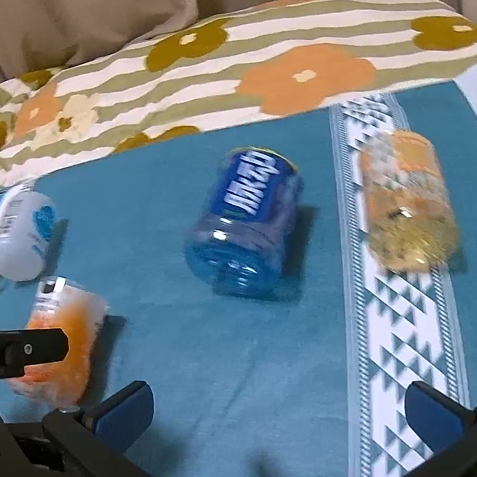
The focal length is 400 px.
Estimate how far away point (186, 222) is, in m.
0.334
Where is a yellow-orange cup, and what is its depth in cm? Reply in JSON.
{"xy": [411, 201], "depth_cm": 21.6}
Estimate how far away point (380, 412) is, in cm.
21.7
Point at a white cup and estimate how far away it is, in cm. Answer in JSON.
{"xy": [25, 242], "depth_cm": 31.6}
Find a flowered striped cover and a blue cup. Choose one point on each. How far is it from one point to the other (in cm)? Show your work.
Flowered striped cover: at (218, 71), depth ≈ 83.3 cm
Blue cup: at (247, 226), depth ≈ 23.6 cm
Gap across the image ≈ 50.0 cm
Depth gap = 83.3 - 23.6 = 59.7 cm
Straight-line distance = √(gap across the image² + depth gap²) = √(50.0² + 59.7²) = 77.9 cm
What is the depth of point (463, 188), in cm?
28.3
